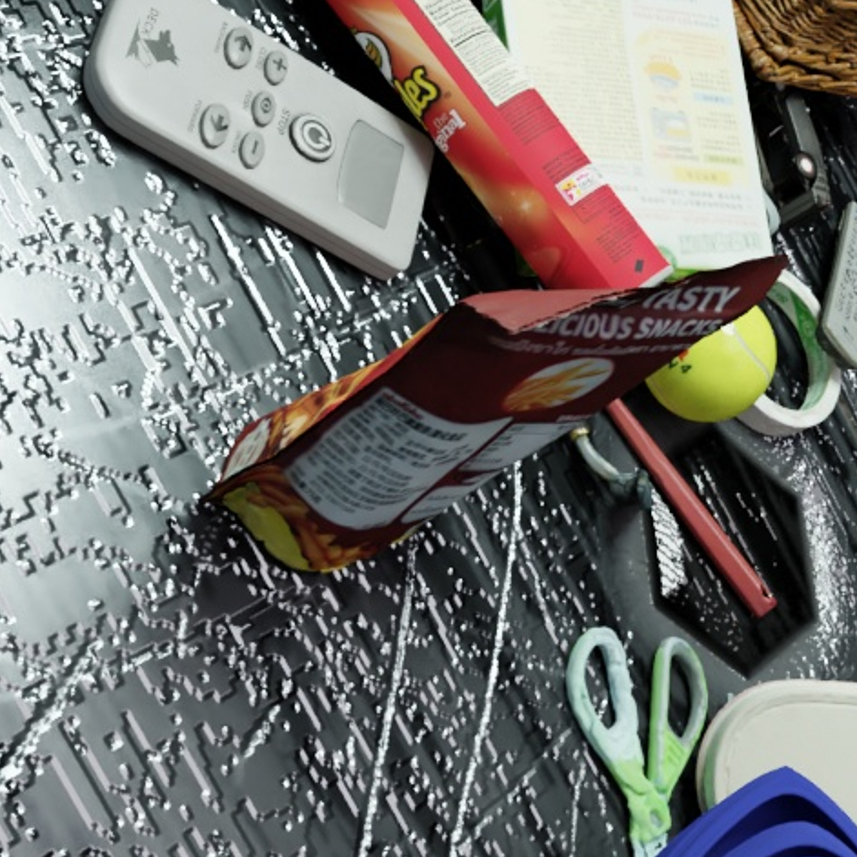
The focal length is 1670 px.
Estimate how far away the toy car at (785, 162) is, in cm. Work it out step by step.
Edge pixels: (755, 77), (786, 227)
Physical size across the line of sight ≈ 8.5 cm
Size in the image = √((786 - 755)² + (227 - 77)²) = 153 px
Distance from the camera = focal length × physical size / size in the image = 1670 × 8.5 / 153 = 92.8 cm
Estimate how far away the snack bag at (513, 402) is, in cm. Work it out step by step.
Edge pixels: (270, 556), (783, 260)
Physical size across the line of sight ≈ 21.1 cm
Size in the image = √((783 - 270)² + (556 - 260)²) = 592 px
Distance from the camera = focal length × physical size / size in the image = 1670 × 21.1 / 592 = 59.5 cm
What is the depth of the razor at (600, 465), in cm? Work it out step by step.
Edge pixels: (463, 241), (644, 488)
Physical size across the line of sight ≈ 13.9 cm
Size in the image = √((644 - 463)² + (488 - 241)²) = 306 px
Distance from the camera = focal length × physical size / size in the image = 1670 × 13.9 / 306 = 75.9 cm
